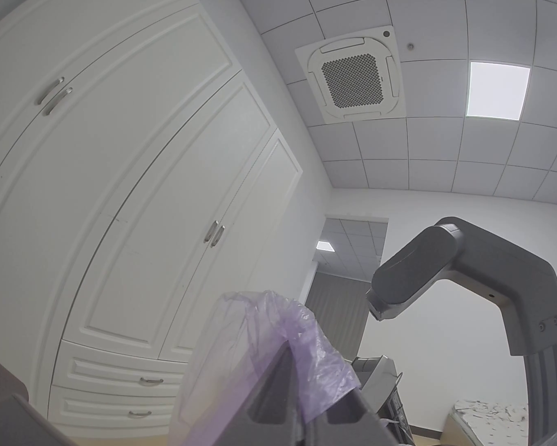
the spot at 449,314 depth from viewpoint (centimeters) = 167
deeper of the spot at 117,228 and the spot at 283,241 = spot at 283,241
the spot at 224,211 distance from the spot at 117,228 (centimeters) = 47
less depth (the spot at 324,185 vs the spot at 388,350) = spot at 388,350
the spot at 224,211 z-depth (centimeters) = 100
